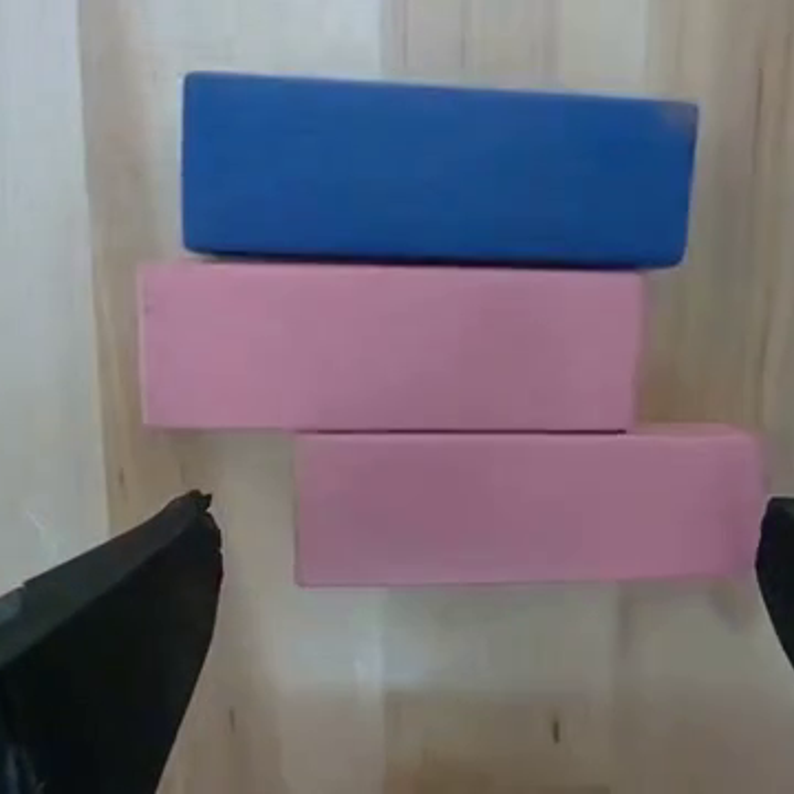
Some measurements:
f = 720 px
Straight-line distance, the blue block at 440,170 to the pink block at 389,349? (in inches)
1.1 in

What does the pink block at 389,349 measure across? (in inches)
0.9 in

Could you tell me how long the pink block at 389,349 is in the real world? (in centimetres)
7.4 cm

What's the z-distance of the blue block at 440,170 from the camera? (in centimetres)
10.3 cm

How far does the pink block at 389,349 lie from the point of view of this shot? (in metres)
0.105 m

